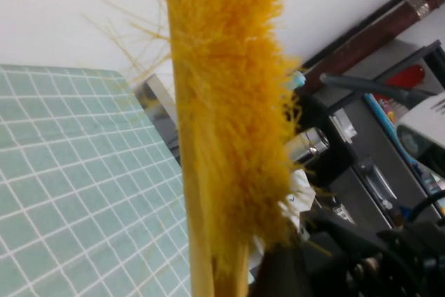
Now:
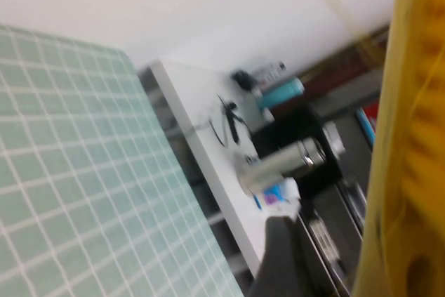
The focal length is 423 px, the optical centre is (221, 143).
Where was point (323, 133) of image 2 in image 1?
[331, 121]
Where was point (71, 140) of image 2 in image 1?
[70, 161]
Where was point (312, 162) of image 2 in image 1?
[317, 151]
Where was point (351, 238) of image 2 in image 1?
[375, 221]
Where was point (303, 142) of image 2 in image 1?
[307, 134]
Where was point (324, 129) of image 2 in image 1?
[333, 117]
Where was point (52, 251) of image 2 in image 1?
[59, 267]
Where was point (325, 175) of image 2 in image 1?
[338, 162]
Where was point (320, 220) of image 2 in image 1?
[341, 207]
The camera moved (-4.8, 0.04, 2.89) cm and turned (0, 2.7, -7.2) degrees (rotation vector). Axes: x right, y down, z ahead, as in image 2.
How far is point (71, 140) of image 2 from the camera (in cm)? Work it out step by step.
Same point in image 1: (70, 161)
Lens distortion: small
Without the rotation = (70, 161) rotated by (0, -2.7, 7.2) degrees = (46, 141)
Parallax in x = 46 − 71 = -25 px
Pixels from centre = 46 − 221 = -175 px
Depth = (focal length × move right − pixels from centre × move ahead) ÷ parallax = (423 × (-4.8) − (-175) × 2.89) ÷ (-25) = (-2030.4 − (-505.75)) ÷ (-25) = -1524.65 ÷ (-25) = 61.0 cm
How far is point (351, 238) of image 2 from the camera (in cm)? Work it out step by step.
Same point in image 1: (375, 221)
Lens distortion: small
Without the rotation = (375, 221) rotated by (0, -2.7, 7.2) degrees = (342, 237)
Parallax in x = 342 − 351 = -9 px, too small to triangulate
Depth by eye ≈ 266.8 cm
